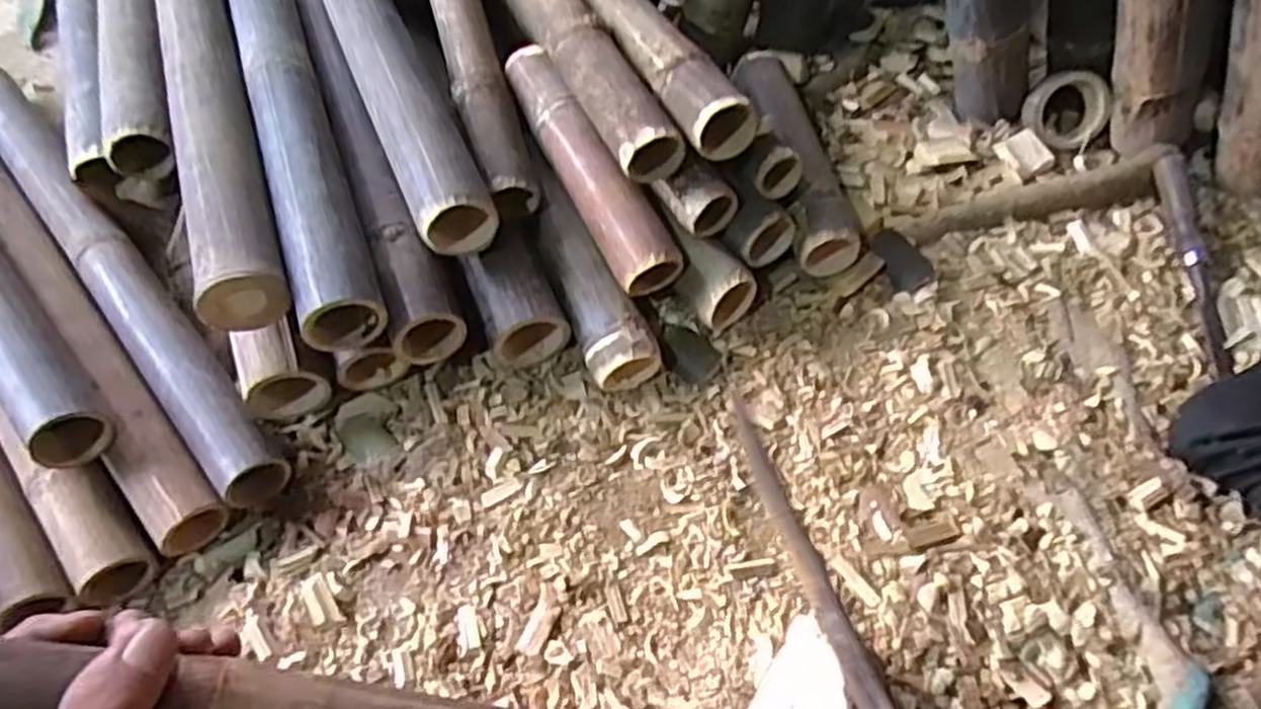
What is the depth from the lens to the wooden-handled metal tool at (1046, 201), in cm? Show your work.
Edge pixels: (900, 230), (1231, 374)
Real size parallel to the image plane ≈ 33.1 cm
Size in pixels = sqrt((1231 - 900)^2 + (374 - 230)^2) = 361 px
Focal length ≈ 790 px
Distance from the camera = focal length * real size / size in pixels = 790 * 33.1 / 361 = 72.4 cm
